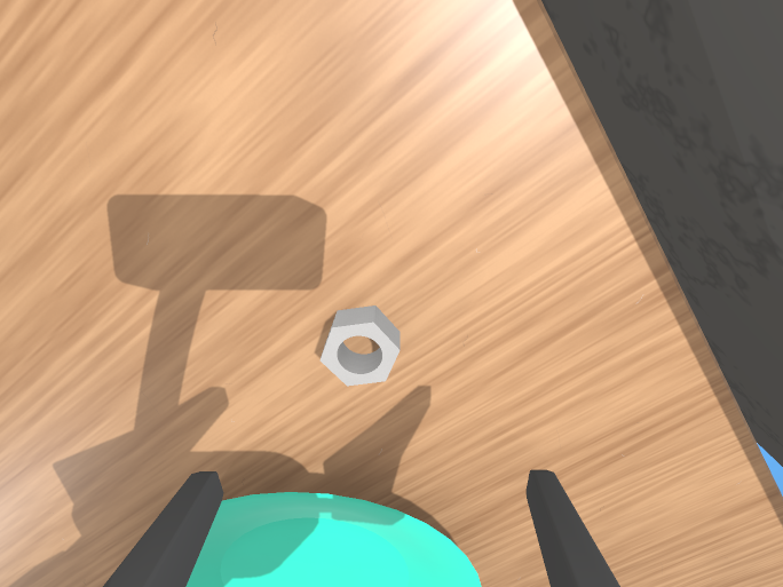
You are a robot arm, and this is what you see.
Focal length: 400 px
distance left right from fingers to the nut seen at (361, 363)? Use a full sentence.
In the left-right direction, the nut seen at (361, 363) is displaced from the claw by 1.3 centimeters to the left.
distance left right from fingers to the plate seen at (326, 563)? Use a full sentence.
In the left-right direction, the plate seen at (326, 563) is displaced from the claw by 4.6 centimeters to the left.
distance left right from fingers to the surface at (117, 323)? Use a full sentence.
In the left-right direction, the surface at (117, 323) is displaced from the claw by 12.8 centimeters to the left.
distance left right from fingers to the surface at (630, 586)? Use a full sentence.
In the left-right direction, the surface at (630, 586) is displaced from the claw by 17.4 centimeters to the right.
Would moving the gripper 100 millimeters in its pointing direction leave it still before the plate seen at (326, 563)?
No
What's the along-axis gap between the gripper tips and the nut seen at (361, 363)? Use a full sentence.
Along the tool axis, the nut seen at (361, 363) sits beyond the tool tip by 7.9 centimeters.
